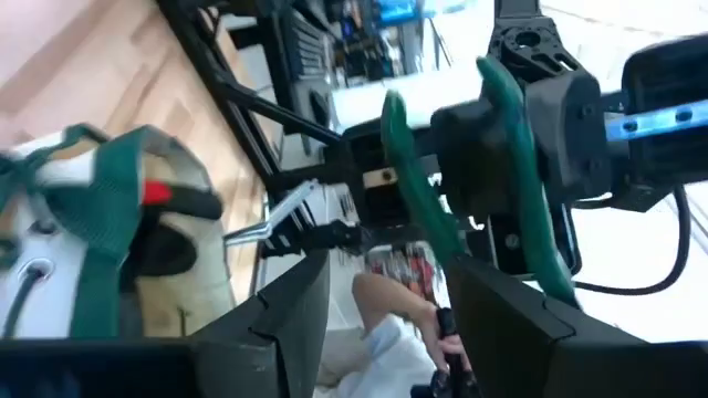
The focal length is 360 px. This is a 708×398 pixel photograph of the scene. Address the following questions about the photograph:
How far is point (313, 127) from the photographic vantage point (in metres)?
0.63

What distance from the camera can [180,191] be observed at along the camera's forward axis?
0.600 feet

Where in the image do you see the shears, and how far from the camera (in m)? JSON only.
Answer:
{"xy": [166, 250], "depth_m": 0.197}

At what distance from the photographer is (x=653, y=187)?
18.0 cm

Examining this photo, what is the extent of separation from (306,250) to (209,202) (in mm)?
743

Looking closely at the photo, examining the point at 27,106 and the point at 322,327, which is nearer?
the point at 322,327

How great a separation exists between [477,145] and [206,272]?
197mm

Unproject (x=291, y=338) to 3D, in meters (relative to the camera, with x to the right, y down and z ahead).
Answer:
(-0.012, 0.025, 0.066)

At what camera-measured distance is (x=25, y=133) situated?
0.865 feet

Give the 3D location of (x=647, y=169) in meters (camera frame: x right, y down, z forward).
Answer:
(0.145, -0.016, 0.177)

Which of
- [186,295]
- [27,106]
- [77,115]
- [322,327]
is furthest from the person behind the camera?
[77,115]

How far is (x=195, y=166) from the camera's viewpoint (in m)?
0.24

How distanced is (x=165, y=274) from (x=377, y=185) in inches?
5.14

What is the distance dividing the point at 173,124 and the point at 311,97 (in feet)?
1.85

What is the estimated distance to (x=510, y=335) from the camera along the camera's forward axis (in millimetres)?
71

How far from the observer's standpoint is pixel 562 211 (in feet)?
0.61

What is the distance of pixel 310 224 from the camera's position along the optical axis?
3.073 ft

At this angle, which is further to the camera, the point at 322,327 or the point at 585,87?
the point at 585,87
